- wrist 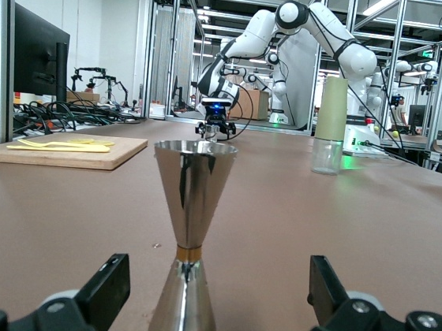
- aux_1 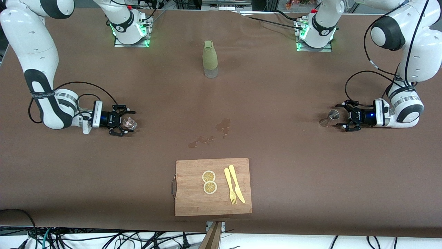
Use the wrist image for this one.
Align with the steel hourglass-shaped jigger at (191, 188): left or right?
Pretty sure it's left.
